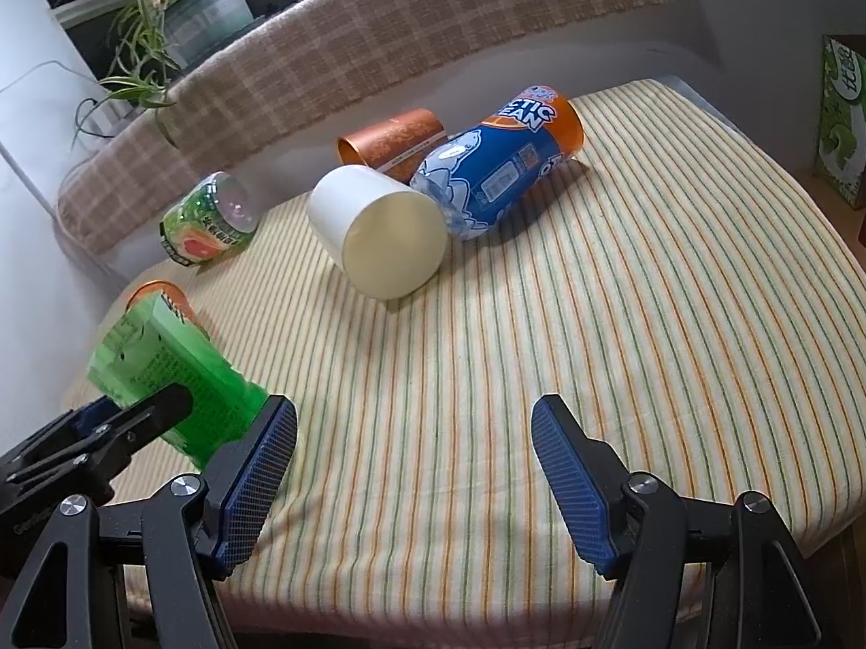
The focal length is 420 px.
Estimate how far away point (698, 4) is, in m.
0.309
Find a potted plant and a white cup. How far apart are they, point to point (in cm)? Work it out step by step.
Potted plant: pixel (190, 9), depth ≈ 41.7 cm
White cup: pixel (382, 230), depth ≈ 24.7 cm
Offset across the image ≈ 45.4 cm
Depth offset = 41.7 - 24.7 = 17.0 cm
Straight-line distance = √(offset across the image² + depth offset²) = √(45.4² + 17.0²) = 48.5 cm
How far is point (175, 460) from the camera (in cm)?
26.4
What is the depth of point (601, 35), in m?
0.358
